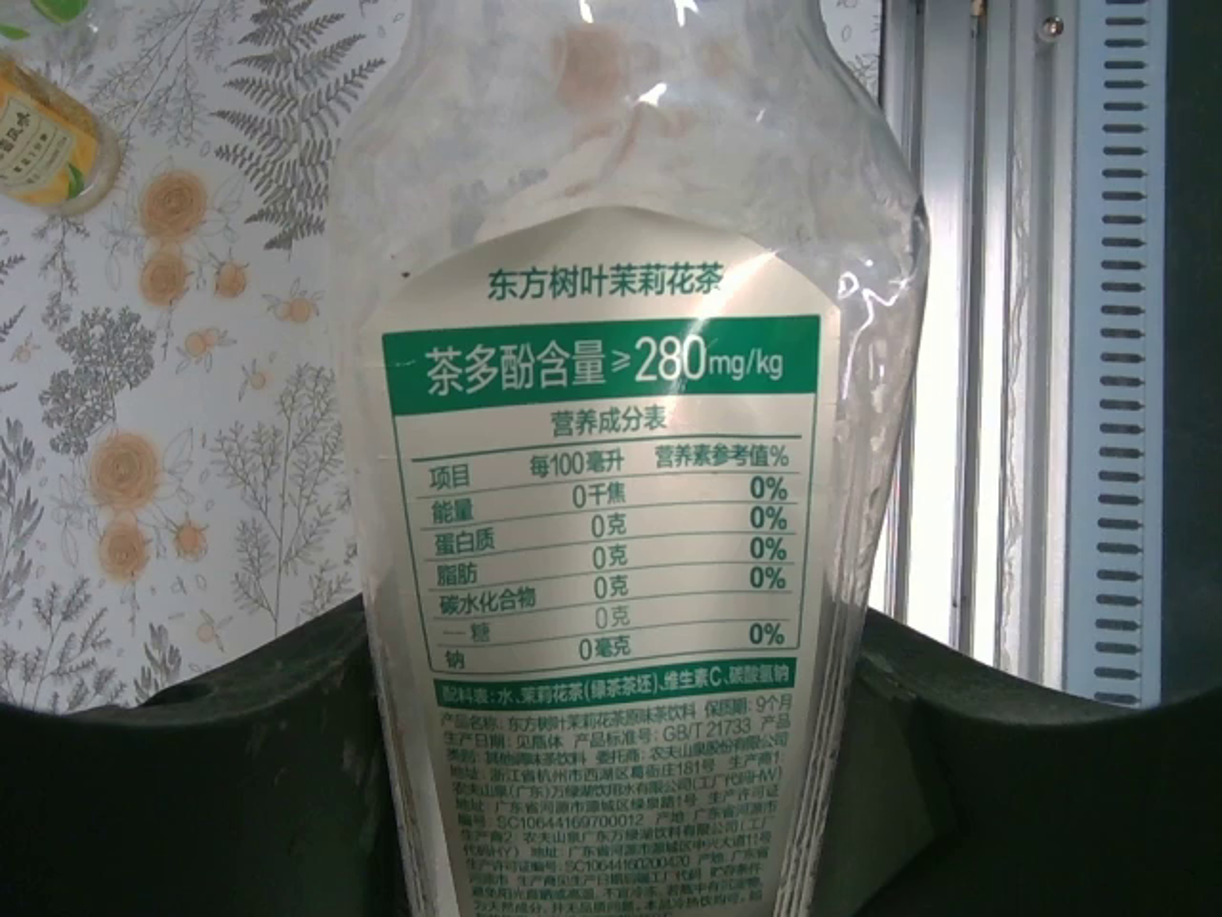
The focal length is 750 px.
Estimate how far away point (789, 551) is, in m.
0.075
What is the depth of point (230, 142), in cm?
40.7
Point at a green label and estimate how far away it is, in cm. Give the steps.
Pixel: (583, 362)
Endpoints: (387, 375), (818, 350)
Span in the image = √((818 − 387)² + (375 − 350)²) = 432 px
True span ≈ 4.0 cm
Depth = focal length × true span ÷ span in the image = 750 × 4.0 ÷ 432 = 6.9 cm
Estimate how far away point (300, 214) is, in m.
0.398
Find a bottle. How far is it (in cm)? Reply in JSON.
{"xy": [625, 224], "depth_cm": 6.6}
